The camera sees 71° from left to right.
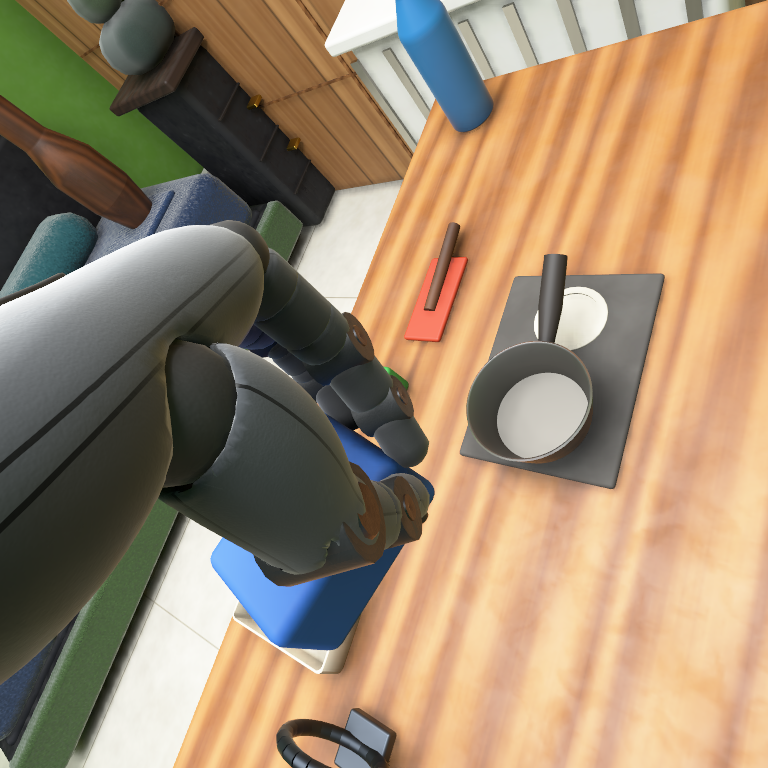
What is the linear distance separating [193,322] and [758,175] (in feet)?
2.003

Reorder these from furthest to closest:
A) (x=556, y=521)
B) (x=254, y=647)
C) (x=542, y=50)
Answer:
(x=542, y=50) > (x=254, y=647) > (x=556, y=521)

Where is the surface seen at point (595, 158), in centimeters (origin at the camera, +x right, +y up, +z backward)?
(25.0, 26.6, -63.7)

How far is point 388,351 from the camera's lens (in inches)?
27.54

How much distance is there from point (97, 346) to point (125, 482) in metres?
0.019

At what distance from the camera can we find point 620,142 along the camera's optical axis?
626 mm

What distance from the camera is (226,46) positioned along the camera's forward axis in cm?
168.3

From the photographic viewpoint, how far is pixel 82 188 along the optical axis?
1776mm

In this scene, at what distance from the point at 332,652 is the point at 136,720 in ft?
5.098

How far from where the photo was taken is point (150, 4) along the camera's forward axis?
62.64 inches

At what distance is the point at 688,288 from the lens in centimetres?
51.3

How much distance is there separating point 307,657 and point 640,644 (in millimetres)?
325

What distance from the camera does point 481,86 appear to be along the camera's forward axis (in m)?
0.742

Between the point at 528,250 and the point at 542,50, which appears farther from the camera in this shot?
the point at 542,50

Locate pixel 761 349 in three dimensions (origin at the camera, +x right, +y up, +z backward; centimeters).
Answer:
(32.0, 2.9, -45.7)

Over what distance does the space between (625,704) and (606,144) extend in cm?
57.8

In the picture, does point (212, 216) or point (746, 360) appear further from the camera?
point (212, 216)

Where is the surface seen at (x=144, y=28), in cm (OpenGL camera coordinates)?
(-70.1, 104.0, -157.9)

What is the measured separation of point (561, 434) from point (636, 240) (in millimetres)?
226

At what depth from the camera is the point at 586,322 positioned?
1.802ft

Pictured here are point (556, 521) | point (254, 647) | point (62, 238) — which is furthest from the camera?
point (62, 238)

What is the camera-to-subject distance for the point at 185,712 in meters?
1.579

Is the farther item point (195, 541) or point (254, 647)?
point (195, 541)
